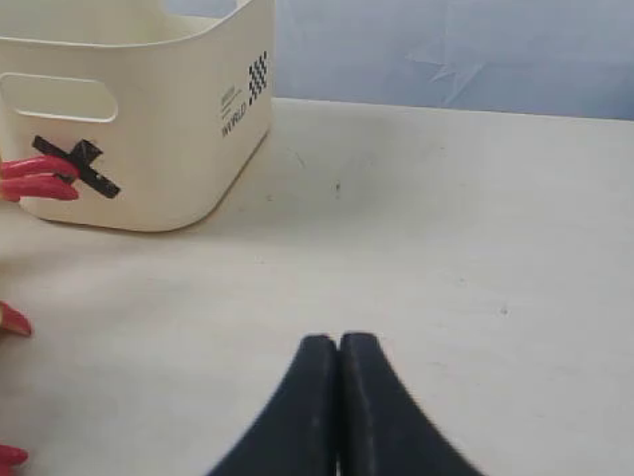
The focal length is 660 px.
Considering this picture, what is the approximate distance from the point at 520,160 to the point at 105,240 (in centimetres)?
35.5

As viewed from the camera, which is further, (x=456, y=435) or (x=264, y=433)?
(x=456, y=435)

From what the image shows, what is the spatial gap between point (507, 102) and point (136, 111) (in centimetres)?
49.5

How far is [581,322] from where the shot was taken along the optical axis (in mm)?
405

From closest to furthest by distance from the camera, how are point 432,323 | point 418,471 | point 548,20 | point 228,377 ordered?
point 418,471
point 228,377
point 432,323
point 548,20

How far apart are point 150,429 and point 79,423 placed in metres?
0.037

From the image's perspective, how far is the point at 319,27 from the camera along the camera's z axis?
76.6 centimetres

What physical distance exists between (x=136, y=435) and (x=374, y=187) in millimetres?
283

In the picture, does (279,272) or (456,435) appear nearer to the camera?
(456,435)

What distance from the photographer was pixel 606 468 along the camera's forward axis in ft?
1.049

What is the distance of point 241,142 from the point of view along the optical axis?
538 mm

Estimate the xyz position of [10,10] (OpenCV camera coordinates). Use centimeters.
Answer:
(-22.4, -16.7, 48.8)

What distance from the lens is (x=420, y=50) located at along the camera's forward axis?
2.474ft

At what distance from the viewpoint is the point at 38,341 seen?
0.395 metres

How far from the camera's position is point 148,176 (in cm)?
44.8

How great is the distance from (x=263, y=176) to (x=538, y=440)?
31.3 centimetres

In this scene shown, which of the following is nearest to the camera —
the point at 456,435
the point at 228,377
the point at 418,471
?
the point at 418,471

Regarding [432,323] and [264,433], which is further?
[432,323]

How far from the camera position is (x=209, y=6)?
0.631m

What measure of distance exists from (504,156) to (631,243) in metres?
0.149

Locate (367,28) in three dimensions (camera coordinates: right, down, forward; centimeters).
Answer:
(5.9, -24.2, 75.3)

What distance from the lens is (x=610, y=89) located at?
2.400ft

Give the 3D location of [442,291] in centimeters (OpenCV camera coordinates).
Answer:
(8.2, 3.5, 43.1)
